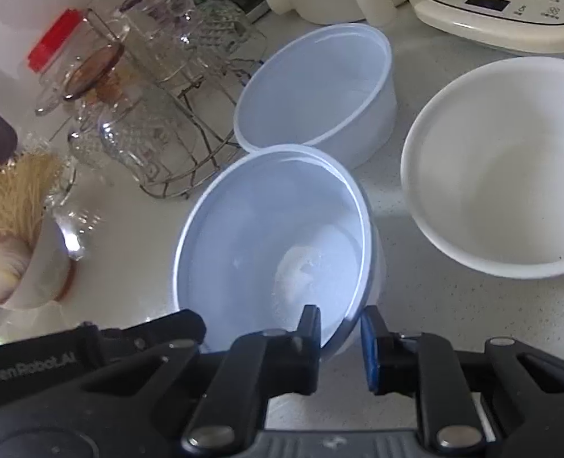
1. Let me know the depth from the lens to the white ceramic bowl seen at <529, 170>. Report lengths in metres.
0.201 metres.
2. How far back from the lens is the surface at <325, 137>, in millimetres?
232 millimetres.
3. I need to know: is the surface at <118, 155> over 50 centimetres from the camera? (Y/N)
N.
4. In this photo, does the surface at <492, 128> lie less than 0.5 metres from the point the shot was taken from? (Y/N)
Y.
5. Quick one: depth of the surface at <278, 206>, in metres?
0.200 metres.
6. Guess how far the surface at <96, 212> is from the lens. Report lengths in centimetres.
45.7 centimetres.
